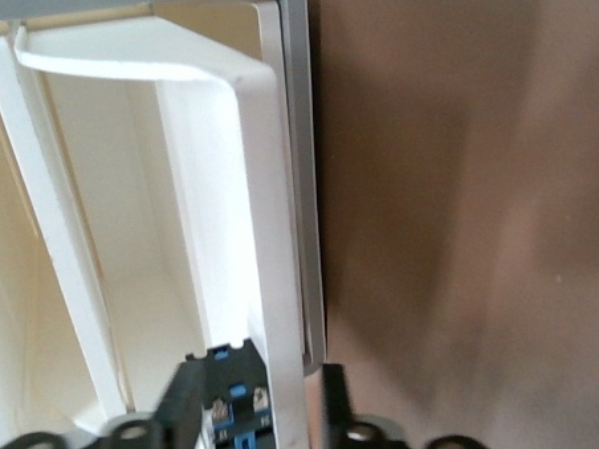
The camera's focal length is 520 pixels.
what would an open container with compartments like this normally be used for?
storing things

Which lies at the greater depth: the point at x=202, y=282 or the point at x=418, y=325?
the point at x=202, y=282

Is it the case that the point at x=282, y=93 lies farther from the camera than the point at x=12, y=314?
nope

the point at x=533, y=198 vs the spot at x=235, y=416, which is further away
the spot at x=235, y=416

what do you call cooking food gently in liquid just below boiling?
simmering

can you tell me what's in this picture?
a black robot gripper with blue parts is at the edge of a white plastic panel on an open, pale compartment with a grey rim, next to a blurry brown surface.

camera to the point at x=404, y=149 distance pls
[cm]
23.2 centimeters

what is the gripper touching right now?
the edge of a white plastic panel

